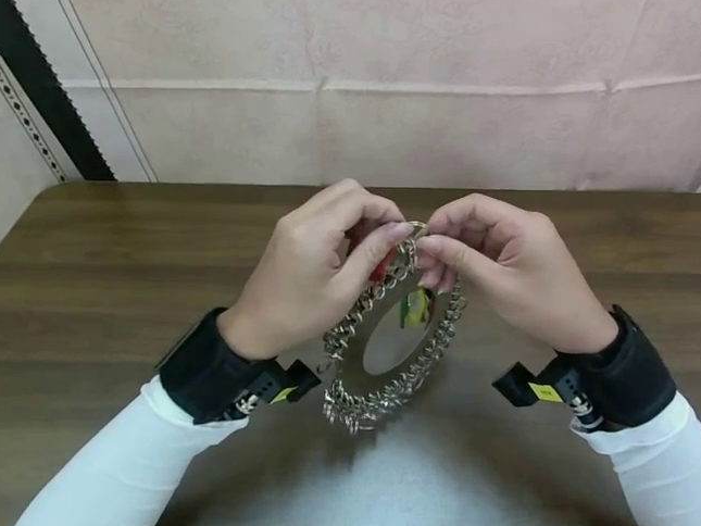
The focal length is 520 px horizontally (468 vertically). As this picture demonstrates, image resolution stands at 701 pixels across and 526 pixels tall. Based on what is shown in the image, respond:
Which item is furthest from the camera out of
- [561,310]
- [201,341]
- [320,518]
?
[320,518]

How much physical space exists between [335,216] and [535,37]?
385 mm

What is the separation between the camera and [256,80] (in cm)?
60.1

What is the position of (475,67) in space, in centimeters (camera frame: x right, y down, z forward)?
(14.0, -24.1, 55.9)

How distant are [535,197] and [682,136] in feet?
0.682

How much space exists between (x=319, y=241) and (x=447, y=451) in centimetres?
27.9

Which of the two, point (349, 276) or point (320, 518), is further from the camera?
point (320, 518)

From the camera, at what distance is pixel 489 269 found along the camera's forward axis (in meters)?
0.309

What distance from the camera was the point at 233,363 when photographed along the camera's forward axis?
1.020 ft

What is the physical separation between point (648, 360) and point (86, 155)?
71.7 centimetres

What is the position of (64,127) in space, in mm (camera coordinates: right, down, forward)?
(-365, -193, 678)

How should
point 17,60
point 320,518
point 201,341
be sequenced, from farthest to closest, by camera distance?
point 17,60 > point 320,518 > point 201,341

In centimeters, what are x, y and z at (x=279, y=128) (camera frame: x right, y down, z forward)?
(-8.9, -18.9, 65.4)

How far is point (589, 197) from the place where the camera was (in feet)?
2.362

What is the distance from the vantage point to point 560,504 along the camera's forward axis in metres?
0.427

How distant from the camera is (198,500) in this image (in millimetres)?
450

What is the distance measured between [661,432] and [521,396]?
8.5 centimetres

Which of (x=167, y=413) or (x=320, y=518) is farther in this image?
(x=320, y=518)

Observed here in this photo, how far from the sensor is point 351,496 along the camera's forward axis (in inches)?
17.44

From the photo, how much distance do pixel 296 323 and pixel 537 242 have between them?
0.497 ft

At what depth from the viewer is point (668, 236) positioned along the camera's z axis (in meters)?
0.641

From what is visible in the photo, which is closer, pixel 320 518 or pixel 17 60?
pixel 320 518

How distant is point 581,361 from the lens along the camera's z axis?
1.006ft
